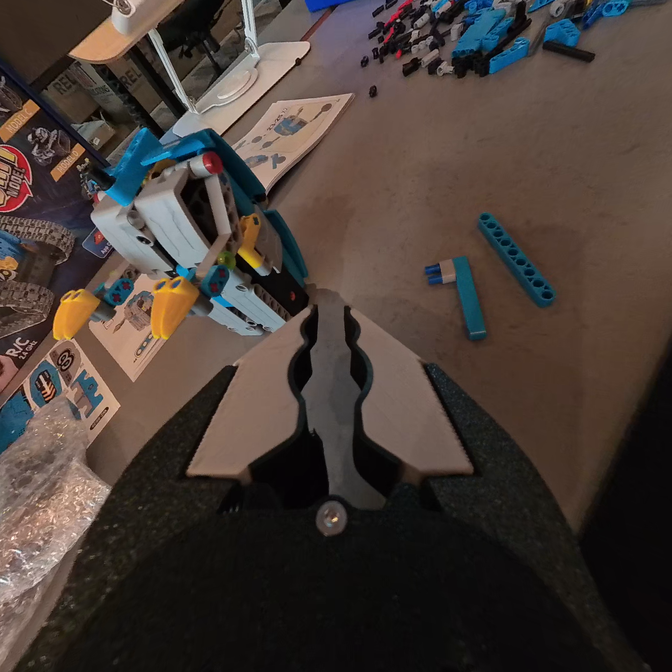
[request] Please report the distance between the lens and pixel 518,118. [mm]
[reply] Close to 210 millimeters.
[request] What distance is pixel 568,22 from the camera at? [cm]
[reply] 22.2 centimeters or so.
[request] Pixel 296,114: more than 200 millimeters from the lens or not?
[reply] yep
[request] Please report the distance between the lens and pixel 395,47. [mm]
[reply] Maybe 315 millimeters.
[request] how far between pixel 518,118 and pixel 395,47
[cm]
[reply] Around 20.5 centimeters.
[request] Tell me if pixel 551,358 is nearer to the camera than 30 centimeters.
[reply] yep
